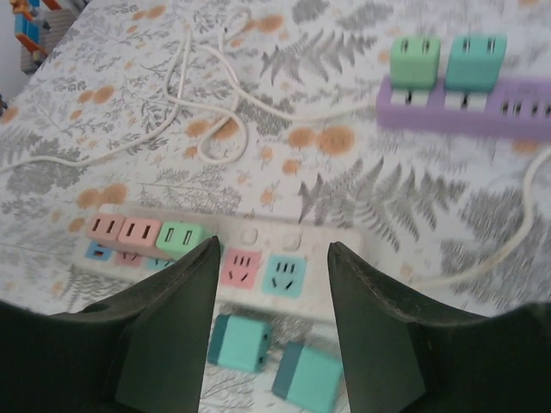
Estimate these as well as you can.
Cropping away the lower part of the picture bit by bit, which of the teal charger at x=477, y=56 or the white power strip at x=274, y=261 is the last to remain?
the teal charger

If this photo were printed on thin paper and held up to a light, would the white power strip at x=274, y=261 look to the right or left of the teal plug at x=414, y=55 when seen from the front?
left

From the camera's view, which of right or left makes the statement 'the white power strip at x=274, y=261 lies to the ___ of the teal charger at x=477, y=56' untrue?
right

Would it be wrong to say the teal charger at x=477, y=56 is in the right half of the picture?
no

